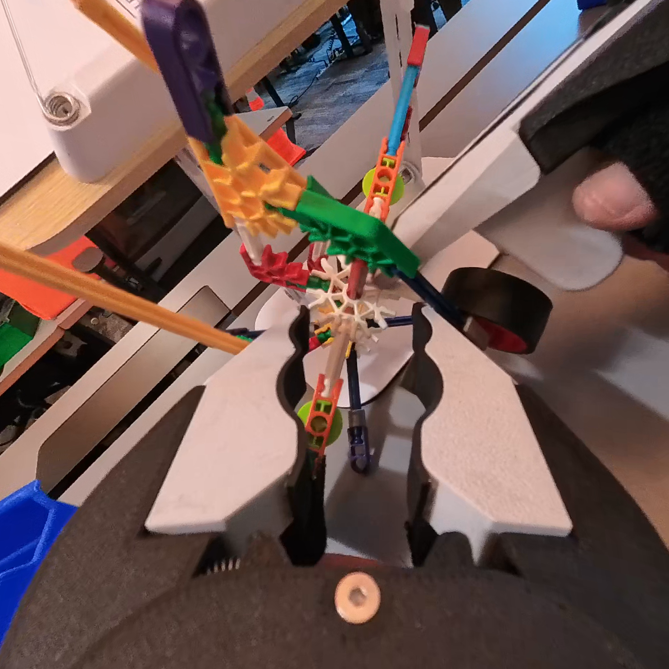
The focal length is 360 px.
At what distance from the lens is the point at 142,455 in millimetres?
76

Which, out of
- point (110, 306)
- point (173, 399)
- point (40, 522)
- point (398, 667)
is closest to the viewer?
point (398, 667)

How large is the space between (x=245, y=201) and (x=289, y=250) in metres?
0.290

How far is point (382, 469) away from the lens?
0.186 meters

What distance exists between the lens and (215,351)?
1.128ft

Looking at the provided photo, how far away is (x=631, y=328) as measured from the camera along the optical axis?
0.159 metres

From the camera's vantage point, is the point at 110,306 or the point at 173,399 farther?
the point at 173,399

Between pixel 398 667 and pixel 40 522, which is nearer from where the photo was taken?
pixel 398 667

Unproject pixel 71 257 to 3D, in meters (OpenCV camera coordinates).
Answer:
(-0.916, -0.268, 1.359)

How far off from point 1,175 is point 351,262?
134 mm

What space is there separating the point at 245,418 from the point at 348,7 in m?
4.908

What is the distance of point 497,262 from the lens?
22.6cm

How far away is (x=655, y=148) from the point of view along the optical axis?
7.9 centimetres

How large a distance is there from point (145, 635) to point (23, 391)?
6.052 ft

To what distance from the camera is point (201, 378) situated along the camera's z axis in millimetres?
328

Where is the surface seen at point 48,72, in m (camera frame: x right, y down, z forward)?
(-0.107, -0.099, 0.150)

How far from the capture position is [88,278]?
97 mm

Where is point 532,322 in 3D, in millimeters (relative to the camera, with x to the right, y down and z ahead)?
(74, -4, 130)

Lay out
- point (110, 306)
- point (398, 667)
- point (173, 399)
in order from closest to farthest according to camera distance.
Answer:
point (398, 667) → point (110, 306) → point (173, 399)

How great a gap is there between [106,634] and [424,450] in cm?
5.7

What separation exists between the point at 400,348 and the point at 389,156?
0.109 metres

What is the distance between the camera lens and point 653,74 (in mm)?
76
